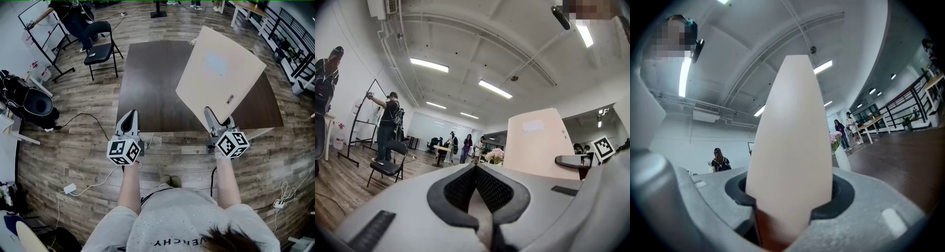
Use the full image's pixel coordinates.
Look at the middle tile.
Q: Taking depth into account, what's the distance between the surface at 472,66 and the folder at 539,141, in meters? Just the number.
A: 3.30
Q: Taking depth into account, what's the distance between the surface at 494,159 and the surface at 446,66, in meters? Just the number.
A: 2.48
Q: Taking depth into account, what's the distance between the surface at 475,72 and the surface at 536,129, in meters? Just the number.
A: 3.37
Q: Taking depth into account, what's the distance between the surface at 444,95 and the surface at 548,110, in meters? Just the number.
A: 5.69
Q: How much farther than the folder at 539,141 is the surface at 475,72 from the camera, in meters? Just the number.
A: 2.65
